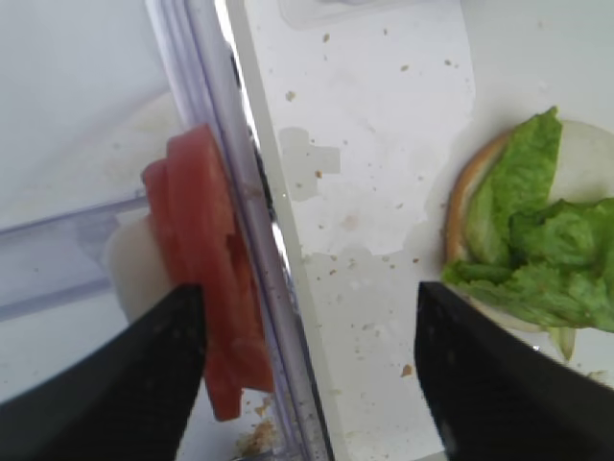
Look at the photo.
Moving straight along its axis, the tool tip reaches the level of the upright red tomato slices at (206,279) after 0.9cm.
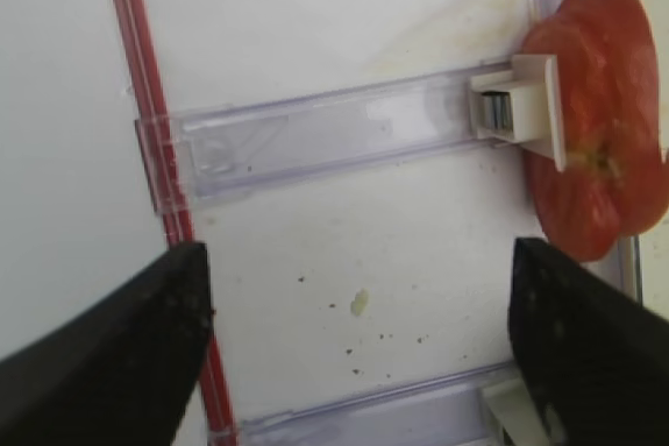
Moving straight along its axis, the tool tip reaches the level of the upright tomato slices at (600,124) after 7.7cm.
